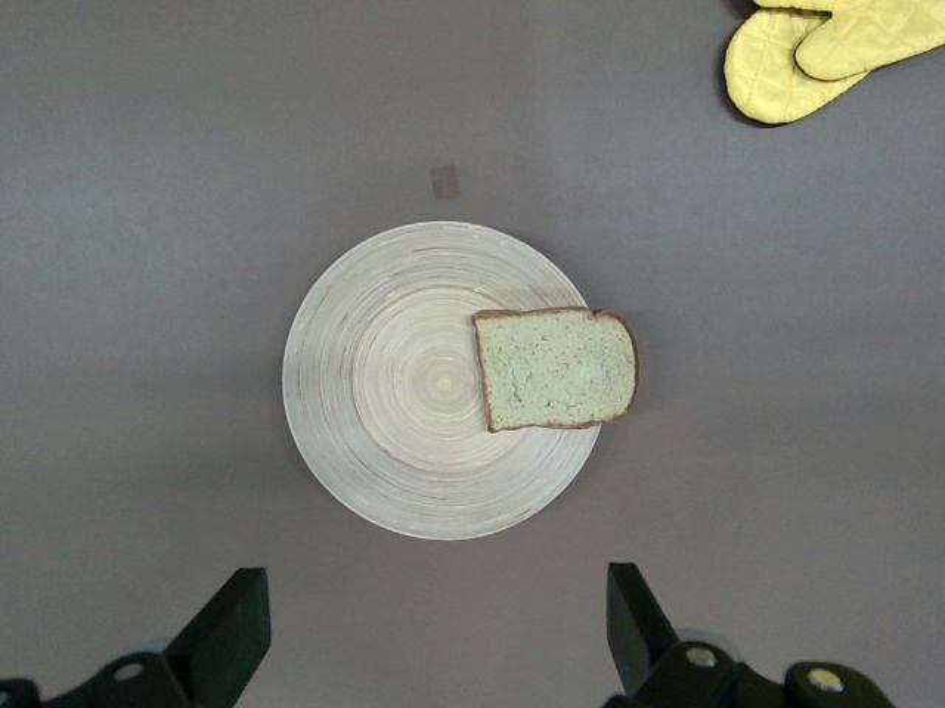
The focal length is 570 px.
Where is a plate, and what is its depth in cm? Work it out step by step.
Location: (392, 385)
Endpoints: (420, 222), (454, 539)
Apparent size = sqrt((454 - 420)**2 + (539 - 222)**2) = 319 px
Actual size ~ 29.9 cm
Depth = focal length * actual size / apparent size = 570 * 29.9 / 319 = 53.4 cm
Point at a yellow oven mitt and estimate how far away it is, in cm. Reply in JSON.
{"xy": [820, 52], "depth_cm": 49.1}
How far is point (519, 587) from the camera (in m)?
0.605
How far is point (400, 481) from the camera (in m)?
0.562
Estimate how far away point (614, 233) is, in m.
0.544
